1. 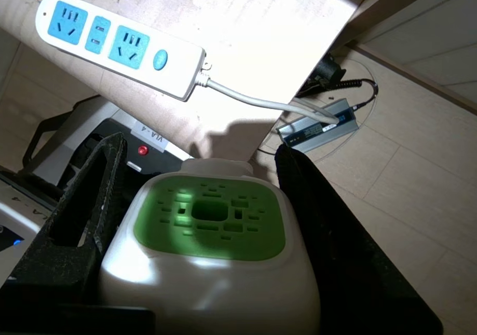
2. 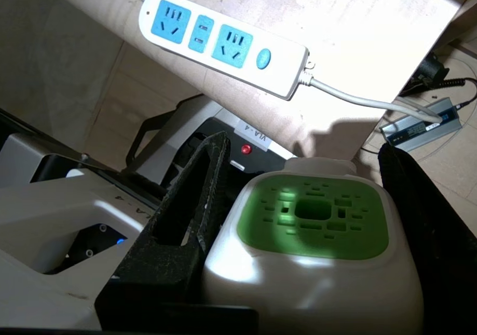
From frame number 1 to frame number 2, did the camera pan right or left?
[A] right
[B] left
[B] left
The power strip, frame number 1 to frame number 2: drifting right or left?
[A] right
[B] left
[A] right
